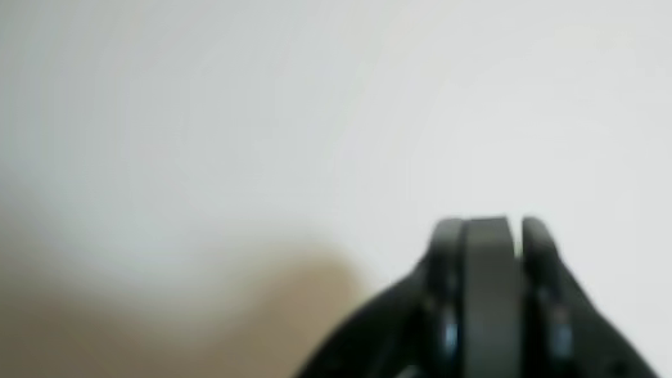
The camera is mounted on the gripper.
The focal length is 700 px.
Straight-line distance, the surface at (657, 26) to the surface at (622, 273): 7 cm.
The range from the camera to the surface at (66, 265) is 23 cm.
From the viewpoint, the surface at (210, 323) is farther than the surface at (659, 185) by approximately 4 cm.
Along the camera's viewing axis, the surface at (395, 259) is 19 cm out.
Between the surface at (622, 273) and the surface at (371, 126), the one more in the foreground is the surface at (622, 273).
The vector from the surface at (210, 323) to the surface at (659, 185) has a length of 13 cm.
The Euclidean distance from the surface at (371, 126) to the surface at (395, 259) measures 4 cm.
